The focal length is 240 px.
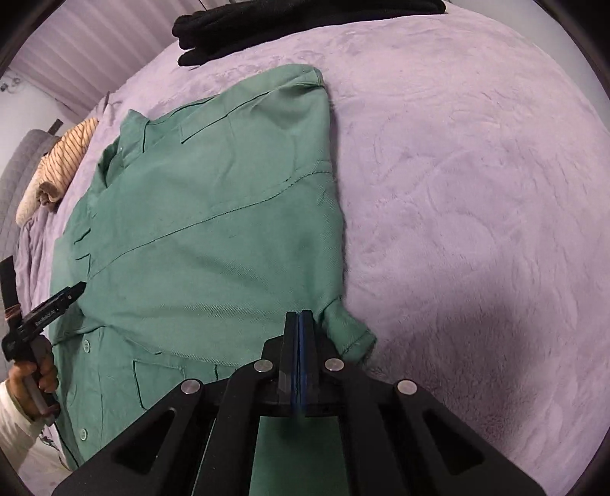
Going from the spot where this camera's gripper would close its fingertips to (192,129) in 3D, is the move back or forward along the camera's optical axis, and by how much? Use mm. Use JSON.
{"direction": "forward", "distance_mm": 35}

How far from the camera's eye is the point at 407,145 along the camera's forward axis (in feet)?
0.341

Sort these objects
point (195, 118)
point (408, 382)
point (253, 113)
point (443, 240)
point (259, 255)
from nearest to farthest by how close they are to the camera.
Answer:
1. point (408, 382)
2. point (443, 240)
3. point (259, 255)
4. point (253, 113)
5. point (195, 118)

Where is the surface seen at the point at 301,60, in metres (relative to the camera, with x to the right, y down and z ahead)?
(0.002, -0.185, 0.160)

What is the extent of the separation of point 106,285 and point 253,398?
0.647ft

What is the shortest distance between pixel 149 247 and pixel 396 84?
0.700 feet

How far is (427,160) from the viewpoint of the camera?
97 millimetres

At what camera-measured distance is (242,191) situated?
0.129 m

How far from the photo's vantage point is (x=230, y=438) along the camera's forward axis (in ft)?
0.146

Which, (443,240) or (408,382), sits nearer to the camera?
(408,382)

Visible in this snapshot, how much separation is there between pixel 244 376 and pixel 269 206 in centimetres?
8.3

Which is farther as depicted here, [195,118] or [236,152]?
[195,118]

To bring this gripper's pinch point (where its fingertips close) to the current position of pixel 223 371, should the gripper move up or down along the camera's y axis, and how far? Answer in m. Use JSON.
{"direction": "down", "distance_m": 0.023}

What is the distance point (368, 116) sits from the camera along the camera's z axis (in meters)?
0.119

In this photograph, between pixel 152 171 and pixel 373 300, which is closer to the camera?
pixel 373 300

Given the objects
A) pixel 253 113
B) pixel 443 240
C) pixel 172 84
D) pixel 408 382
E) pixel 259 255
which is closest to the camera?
pixel 408 382

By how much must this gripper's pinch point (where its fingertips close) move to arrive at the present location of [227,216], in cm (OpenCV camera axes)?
(-4.3, -6.1, 0.1)

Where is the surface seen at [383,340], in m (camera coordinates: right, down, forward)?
(0.035, 0.033, 0.089)

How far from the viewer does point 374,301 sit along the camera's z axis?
0.311 feet

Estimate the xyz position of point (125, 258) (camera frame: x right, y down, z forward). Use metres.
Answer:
(-0.149, -0.001, 0.162)

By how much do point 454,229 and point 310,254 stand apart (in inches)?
2.66

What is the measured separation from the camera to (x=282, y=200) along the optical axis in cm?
11.8

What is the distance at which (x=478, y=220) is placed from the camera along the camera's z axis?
0.080 meters

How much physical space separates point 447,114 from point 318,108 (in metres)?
0.078

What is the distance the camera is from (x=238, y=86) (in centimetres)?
15.6

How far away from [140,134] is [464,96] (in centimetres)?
30.7

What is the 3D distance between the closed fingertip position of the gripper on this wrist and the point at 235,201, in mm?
80
